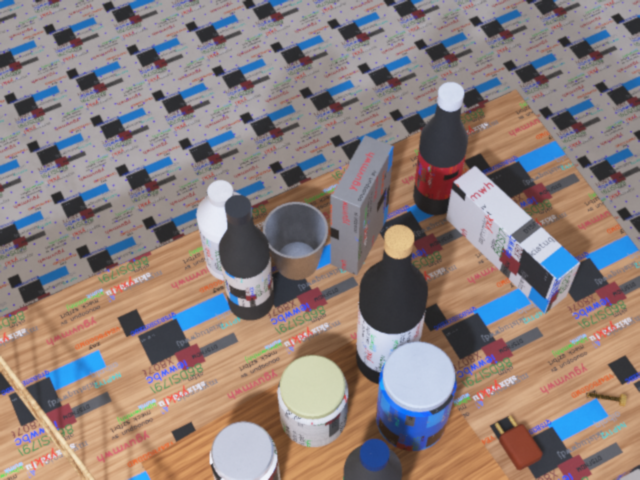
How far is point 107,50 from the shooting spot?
2715 mm

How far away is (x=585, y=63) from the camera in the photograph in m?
2.68

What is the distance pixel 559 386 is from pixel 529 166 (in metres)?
0.33

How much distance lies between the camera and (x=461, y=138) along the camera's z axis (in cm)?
135.0

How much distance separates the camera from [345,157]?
2551 millimetres

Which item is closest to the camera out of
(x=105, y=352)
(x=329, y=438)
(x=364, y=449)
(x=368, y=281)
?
(x=364, y=449)

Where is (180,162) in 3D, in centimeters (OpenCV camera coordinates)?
(-32.4, -18.0, 254.8)

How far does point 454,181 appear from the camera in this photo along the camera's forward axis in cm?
139.5

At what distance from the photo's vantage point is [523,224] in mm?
1362

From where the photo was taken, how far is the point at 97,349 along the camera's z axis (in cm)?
138.5

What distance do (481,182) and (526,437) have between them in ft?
1.06

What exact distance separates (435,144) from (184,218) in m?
1.21

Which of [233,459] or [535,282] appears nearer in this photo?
[233,459]

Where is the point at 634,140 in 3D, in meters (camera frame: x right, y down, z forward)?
(0.735, -0.233, 2.567)

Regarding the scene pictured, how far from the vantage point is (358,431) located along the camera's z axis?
52.20 inches

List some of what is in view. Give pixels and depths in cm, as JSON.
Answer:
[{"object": "plug", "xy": [519, 445], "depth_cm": 129.6}, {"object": "box", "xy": [360, 204], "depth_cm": 128.6}]

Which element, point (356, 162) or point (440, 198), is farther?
point (440, 198)

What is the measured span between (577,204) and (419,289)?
1.296 ft
